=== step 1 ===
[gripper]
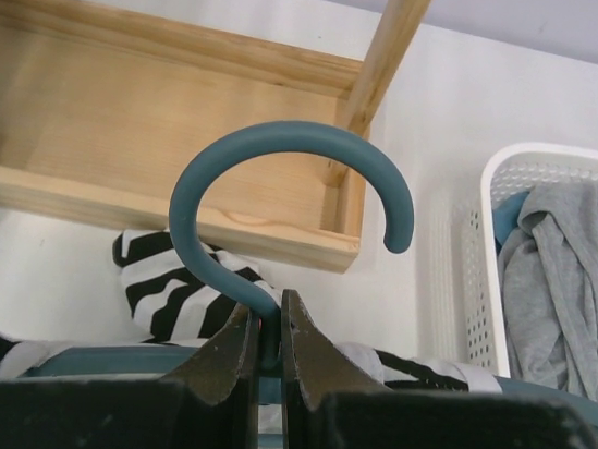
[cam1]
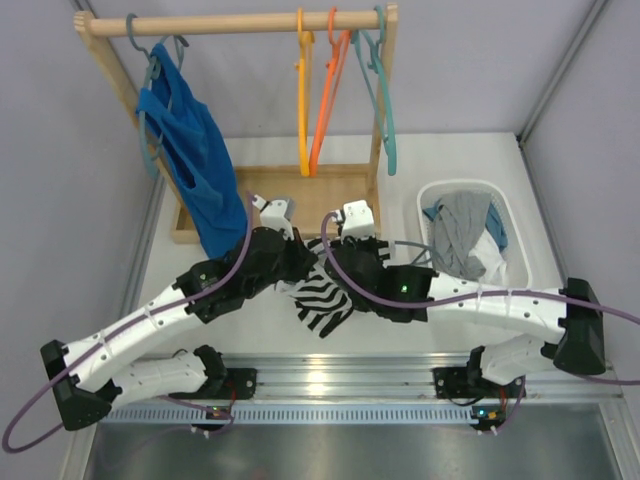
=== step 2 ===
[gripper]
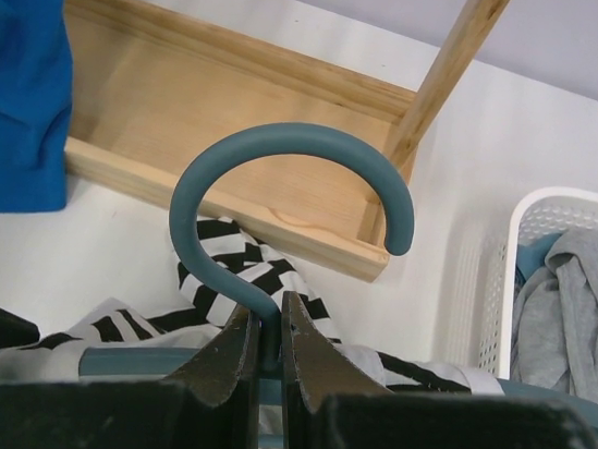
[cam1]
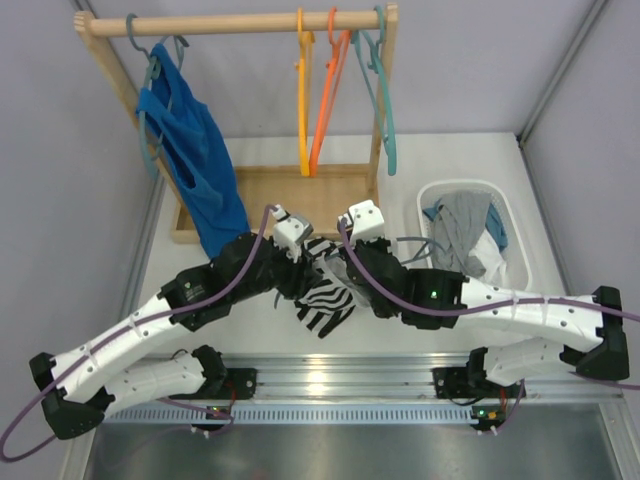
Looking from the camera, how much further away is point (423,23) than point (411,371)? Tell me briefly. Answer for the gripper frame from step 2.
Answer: 49.6 cm, approximately.
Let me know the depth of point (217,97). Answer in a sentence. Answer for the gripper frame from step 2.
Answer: It's 54.2 cm away.
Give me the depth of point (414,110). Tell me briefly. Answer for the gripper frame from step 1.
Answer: Approximately 54.0 cm.
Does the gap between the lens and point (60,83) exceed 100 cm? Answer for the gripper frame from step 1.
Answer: No.
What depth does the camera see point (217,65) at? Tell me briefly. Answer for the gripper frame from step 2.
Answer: About 56.4 cm.
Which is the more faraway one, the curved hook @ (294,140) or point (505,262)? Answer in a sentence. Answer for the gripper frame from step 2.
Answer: It would be point (505,262).
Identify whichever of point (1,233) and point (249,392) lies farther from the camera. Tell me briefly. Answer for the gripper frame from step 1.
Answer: Farther: point (1,233)
